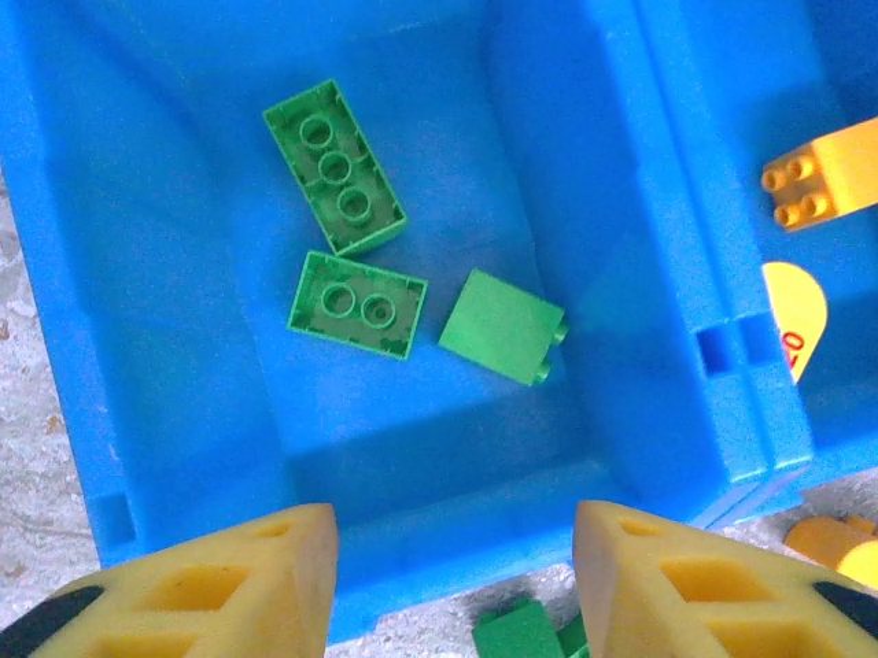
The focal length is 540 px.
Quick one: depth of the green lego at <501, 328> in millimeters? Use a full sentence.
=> Along the camera's viewing axis, the green lego at <501, 328> is 200 mm out.
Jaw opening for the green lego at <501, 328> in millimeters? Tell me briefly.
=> The green lego at <501, 328> measures 38 mm across.
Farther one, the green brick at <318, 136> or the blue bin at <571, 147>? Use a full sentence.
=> Between the green brick at <318, 136> and the blue bin at <571, 147>, the greater distance from the camera belongs to the green brick.
